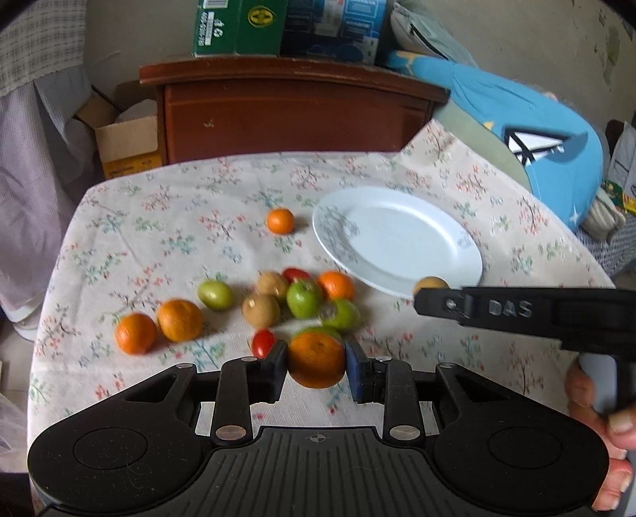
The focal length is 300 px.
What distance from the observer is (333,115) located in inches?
16.24

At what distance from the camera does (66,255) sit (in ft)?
0.782

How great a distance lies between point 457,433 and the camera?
0.057 metres

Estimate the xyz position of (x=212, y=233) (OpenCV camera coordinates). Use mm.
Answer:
(-114, -45, 302)

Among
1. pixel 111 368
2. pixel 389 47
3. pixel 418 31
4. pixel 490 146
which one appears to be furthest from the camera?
pixel 389 47

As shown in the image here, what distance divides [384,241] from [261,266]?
5.60 inches

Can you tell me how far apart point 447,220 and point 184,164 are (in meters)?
0.381

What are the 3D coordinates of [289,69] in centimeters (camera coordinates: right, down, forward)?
(-3.8, -27.2, 32.5)

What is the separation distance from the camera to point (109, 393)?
0.529 feet

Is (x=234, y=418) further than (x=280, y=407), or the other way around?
(x=280, y=407)

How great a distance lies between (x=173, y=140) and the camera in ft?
1.157

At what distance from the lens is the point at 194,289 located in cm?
24.6

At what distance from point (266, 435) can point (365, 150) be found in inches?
19.66

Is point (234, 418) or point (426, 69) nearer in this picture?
point (234, 418)

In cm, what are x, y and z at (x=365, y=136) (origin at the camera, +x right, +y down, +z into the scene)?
(7.9, -23.4, 45.8)

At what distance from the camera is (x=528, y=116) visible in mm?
297

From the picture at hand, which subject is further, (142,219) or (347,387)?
(142,219)

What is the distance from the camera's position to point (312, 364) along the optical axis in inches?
5.20

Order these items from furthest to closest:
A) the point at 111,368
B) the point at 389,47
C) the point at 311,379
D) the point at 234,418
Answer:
the point at 389,47, the point at 111,368, the point at 311,379, the point at 234,418

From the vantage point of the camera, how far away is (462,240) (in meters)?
0.344

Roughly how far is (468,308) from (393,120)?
44.1cm

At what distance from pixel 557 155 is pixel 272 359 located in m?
0.415

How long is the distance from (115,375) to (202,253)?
14.8cm
